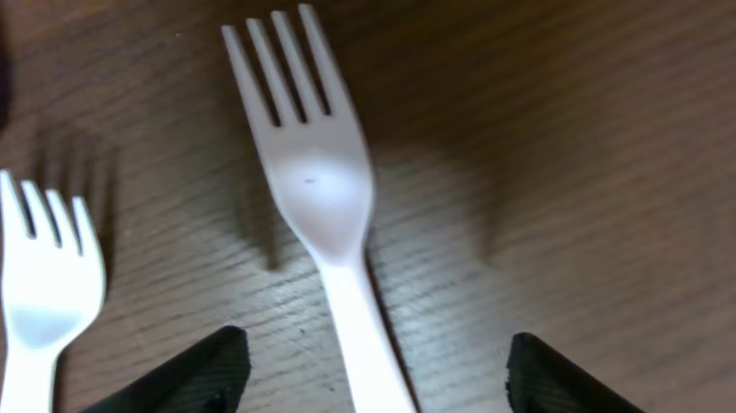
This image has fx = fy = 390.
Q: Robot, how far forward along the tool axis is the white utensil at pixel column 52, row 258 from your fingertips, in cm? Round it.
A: roughly 2 cm
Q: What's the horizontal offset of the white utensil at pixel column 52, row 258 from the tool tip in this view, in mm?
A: 91 mm left
